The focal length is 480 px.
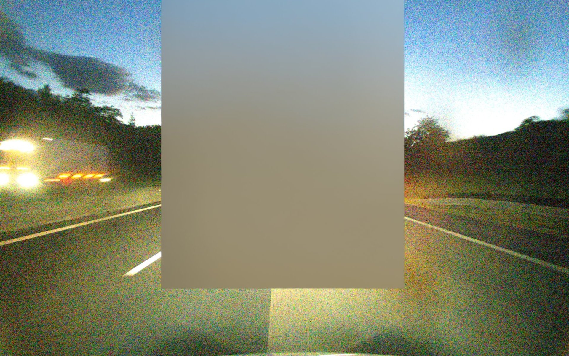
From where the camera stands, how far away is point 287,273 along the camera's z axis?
7705mm

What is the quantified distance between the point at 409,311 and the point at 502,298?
151 centimetres

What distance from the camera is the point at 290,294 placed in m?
6.37

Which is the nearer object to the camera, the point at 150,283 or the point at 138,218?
the point at 150,283

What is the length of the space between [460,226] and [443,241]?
4201 millimetres

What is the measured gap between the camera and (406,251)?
33.3ft

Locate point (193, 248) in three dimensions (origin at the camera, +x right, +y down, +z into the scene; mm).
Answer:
(-2060, 1500, 10329)

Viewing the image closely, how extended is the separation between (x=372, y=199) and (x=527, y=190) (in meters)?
12.9

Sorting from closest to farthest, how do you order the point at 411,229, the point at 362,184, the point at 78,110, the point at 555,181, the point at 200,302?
the point at 200,302
the point at 411,229
the point at 362,184
the point at 555,181
the point at 78,110

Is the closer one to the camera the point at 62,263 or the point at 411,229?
the point at 62,263

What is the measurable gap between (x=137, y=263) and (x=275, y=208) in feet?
50.7

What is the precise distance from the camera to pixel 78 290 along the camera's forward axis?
6.47 metres

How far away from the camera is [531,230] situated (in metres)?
14.6

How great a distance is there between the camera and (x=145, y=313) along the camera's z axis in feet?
17.4

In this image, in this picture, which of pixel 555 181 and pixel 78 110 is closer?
pixel 555 181

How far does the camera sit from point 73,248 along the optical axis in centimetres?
988

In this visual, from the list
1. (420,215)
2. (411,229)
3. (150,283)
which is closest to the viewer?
(150,283)

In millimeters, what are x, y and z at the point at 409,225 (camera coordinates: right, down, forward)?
(3940, 1570, 15681)

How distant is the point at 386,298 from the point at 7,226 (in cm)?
1068

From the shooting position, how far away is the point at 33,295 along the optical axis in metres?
6.08

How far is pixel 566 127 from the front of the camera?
22273 mm

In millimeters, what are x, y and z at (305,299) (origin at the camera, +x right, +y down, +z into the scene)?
(209, 1500, 6072)

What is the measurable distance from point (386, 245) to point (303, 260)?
9.41 feet
